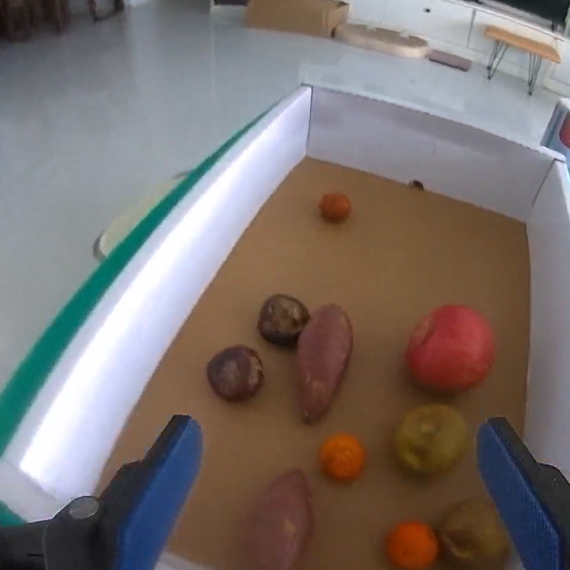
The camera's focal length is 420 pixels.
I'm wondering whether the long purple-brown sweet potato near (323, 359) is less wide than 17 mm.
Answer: nope
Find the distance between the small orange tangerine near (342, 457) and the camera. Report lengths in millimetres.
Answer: 259 mm
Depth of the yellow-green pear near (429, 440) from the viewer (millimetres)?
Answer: 250 mm
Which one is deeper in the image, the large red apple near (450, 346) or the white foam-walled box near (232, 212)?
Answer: the white foam-walled box
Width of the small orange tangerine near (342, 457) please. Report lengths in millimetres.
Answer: 31 mm
